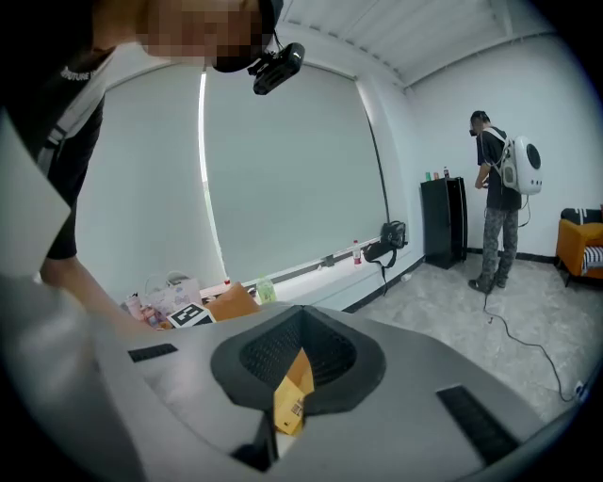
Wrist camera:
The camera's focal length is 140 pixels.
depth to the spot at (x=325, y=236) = 1136mm
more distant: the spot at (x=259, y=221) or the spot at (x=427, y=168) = the spot at (x=427, y=168)
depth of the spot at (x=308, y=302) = 873mm
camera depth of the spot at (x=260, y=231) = 917mm
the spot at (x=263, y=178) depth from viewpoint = 900mm
